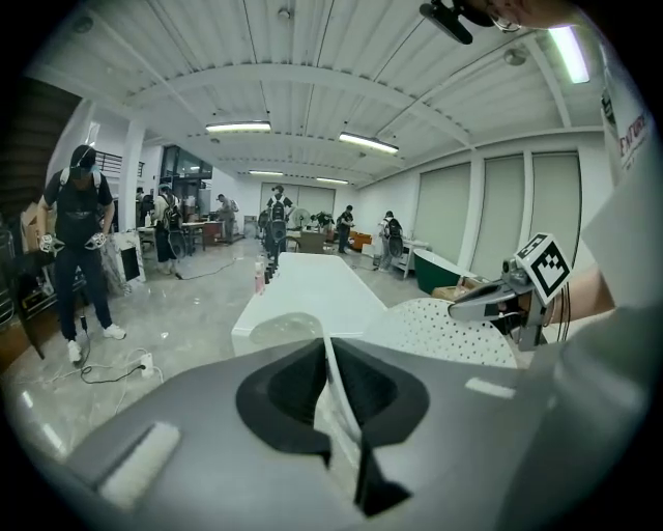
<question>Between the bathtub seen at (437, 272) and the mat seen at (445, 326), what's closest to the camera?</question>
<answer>mat</answer>
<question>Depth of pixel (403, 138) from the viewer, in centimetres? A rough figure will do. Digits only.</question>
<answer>254</answer>
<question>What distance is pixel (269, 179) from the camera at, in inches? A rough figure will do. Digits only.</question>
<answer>208</answer>
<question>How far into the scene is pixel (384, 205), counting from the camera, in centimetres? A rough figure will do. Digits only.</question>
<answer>497</answer>
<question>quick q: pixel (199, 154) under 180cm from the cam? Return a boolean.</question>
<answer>false</answer>
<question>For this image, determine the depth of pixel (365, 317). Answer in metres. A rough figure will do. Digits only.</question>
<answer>0.74</answer>
